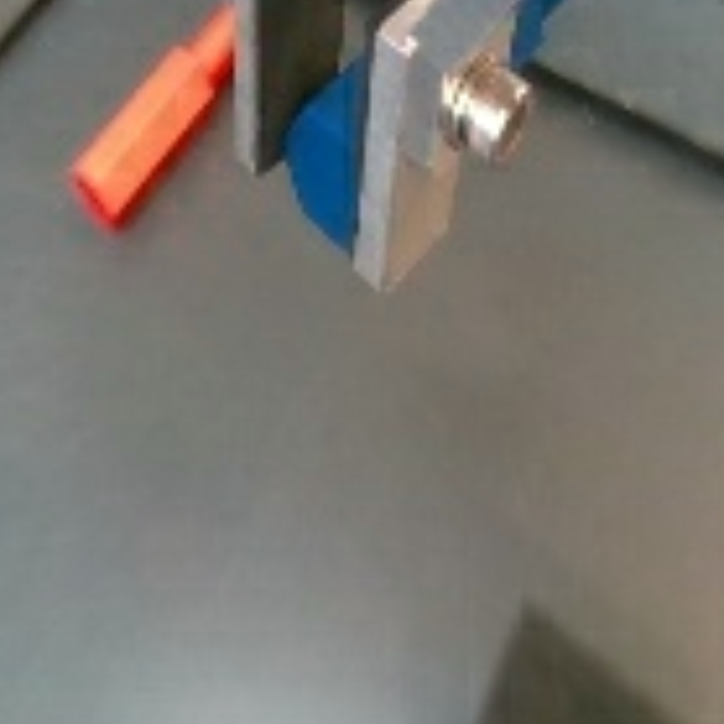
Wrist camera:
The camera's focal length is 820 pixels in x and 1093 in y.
1. How far from the camera would you say the point at (252, 299) is?
28.0 cm from the camera.
2. the depth at the point at (132, 263)?
Somewhere near 29.0 cm.
3. For the point at (320, 2) and the point at (70, 200), which is farther from the camera?
The point at (70, 200).
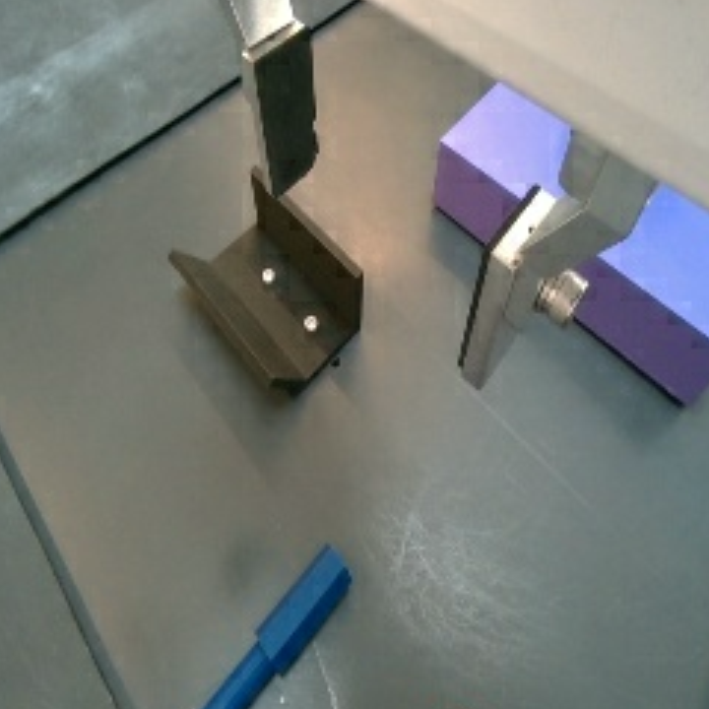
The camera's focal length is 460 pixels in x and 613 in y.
4. How far from the camera would you say the point at (296, 220) is?
34.1 cm from the camera.
5. the depth at the point at (683, 246)?
Somewhere near 32.4 cm.
6. For the point at (225, 432) and the point at (128, 615), which is farther from the camera?
The point at (225, 432).
